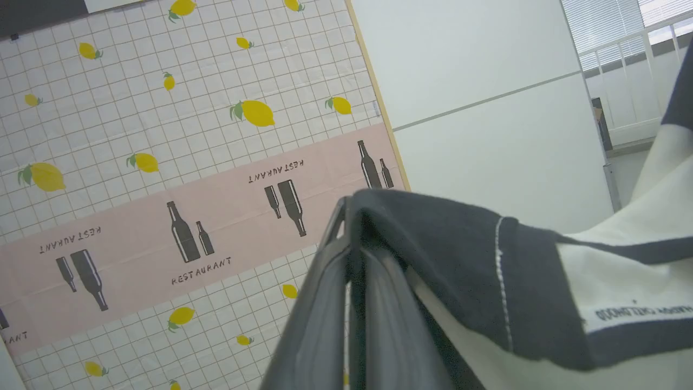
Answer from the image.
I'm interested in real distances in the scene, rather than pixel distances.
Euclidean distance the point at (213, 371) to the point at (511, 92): 62.3 inches
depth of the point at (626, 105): 90.7 inches
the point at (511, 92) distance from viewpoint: 47.2 inches
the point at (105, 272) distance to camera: 27.7 inches
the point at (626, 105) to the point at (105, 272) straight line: 148.0 inches
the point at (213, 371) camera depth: 30.4 inches
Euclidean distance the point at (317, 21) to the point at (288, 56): 5.9 inches
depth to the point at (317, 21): 32.7 inches
